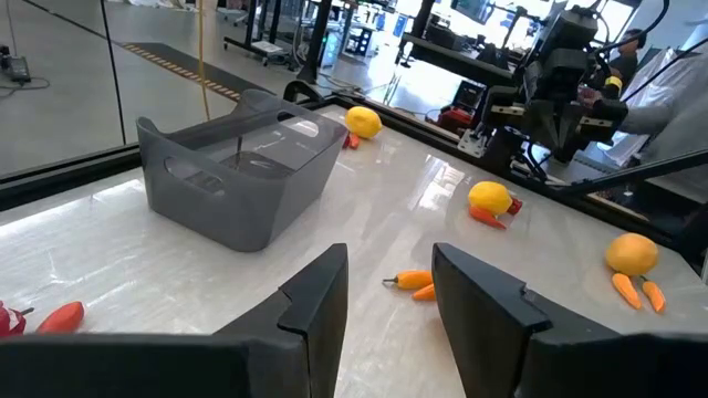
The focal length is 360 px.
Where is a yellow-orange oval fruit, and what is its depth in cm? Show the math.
Pixel: (633, 250)
Opposite edges: (625, 274), (639, 234)
Size in pixels = sqrt((639 - 625)^2 + (274 - 234)^2) = 42 px
Actual size: about 5.9 cm
Depth = focal length * actual size / size in pixels = 360 * 5.9 / 42 = 50.6 cm
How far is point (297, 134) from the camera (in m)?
0.450
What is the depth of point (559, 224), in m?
0.584
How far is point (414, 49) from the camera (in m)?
1.333
